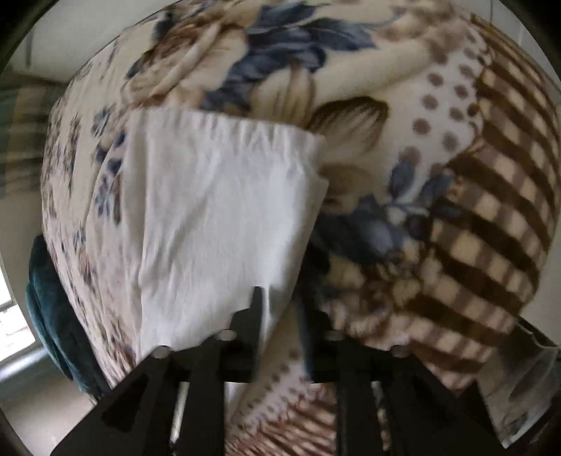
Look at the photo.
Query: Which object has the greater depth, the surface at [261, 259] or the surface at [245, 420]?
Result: I think the surface at [245, 420].
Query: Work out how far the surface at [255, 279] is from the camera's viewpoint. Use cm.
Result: 14 centimetres from the camera.
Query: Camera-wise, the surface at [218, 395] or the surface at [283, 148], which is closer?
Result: The surface at [218, 395] is nearer the lens.
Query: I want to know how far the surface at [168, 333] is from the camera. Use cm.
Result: It's roughly 20 centimetres from the lens.
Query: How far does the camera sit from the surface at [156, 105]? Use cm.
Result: I'd say 16 centimetres.
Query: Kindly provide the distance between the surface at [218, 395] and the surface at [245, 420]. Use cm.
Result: Estimated: 23 centimetres.
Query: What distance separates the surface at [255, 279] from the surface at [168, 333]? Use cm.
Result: My estimate is 14 centimetres.
